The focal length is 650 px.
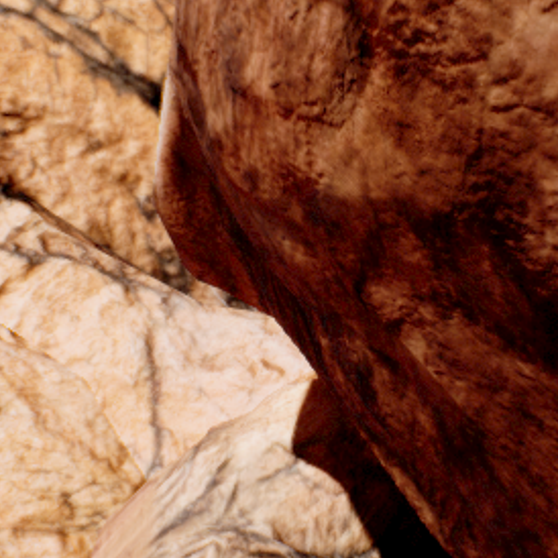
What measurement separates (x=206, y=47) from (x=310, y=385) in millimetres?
11117

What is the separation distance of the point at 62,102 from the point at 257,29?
72.6ft

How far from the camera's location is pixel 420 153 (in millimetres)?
2314

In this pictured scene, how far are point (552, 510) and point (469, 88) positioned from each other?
195cm

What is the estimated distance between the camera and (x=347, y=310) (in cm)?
370

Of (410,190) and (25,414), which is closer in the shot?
(410,190)

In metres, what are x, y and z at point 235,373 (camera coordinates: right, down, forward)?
(-1.10, 2.65, 18.60)

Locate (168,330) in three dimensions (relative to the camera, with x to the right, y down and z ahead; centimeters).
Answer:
(-307, 151, 1959)

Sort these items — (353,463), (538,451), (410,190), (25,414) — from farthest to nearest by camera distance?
(25,414)
(353,463)
(538,451)
(410,190)

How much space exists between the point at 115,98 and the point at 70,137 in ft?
7.71

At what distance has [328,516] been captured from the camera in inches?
516

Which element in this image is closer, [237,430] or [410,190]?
[410,190]

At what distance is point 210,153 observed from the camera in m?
4.19

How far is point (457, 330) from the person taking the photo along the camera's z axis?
112 inches

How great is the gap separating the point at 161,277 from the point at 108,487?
9070 millimetres

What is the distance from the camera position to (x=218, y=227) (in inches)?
239

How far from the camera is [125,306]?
19.6 m

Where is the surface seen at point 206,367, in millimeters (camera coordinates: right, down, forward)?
(-1916, 2511, 18988)

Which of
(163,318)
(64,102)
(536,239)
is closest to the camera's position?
(536,239)

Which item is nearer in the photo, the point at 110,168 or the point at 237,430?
the point at 237,430

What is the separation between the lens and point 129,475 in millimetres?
17406

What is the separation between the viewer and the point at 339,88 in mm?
2547

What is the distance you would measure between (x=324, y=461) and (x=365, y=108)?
1144 cm
